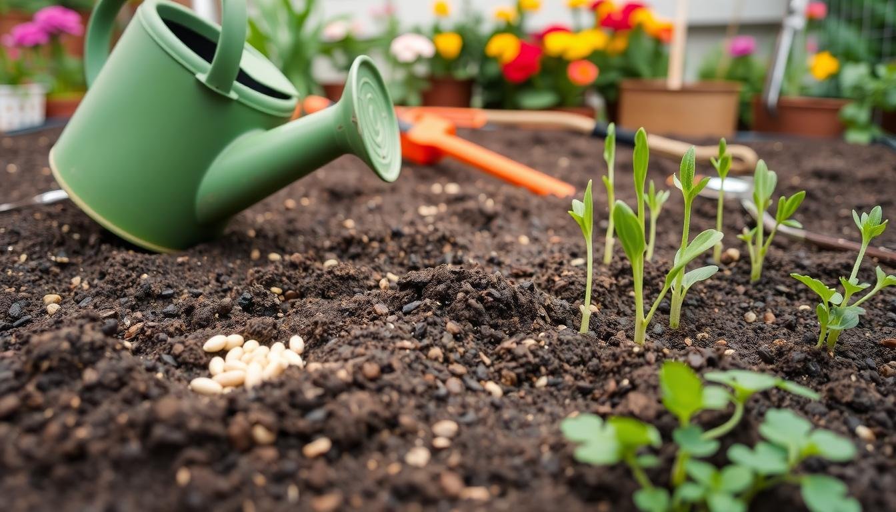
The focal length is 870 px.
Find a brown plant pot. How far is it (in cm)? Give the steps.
Location: (680, 108)
Endpoints: (619, 104), (737, 111)
Span in the image = √((737 - 619)² + (111 - 104)²) = 118 px
Physical span ≈ 16.8 cm
Depth = focal length · physical span / span in the image = 870 · 16.8 / 118 = 123.9 cm
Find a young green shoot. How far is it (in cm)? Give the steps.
Location: (700, 272)
Endpoints: (677, 327), (693, 146)
Span in the image = √((693 - 677)² + (327 - 146)²) = 182 px
Physical span ≈ 11.1 cm
Depth = focal length · physical span / span in the image = 870 · 11.1 / 182 = 53.1 cm
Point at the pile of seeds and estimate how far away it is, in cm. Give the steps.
Location: (245, 363)
Endpoints: (190, 381), (304, 349)
Span in the image = √((304 - 190)² + (381 - 349)²) = 118 px
Physical span ≈ 6.8 cm
Depth = focal length · physical span / span in the image = 870 · 6.8 / 118 = 50.1 cm
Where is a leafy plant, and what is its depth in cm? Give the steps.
Location: (640, 243)
Endpoints: (641, 129), (643, 342)
Span in the image = √((643 - 641)² + (342 - 129)²) = 213 px
Physical span ≈ 12.1 cm
Depth = focal length · physical span / span in the image = 870 · 12.1 / 213 = 49.4 cm
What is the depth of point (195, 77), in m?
0.61
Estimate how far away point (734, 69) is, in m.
1.43
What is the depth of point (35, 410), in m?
0.44
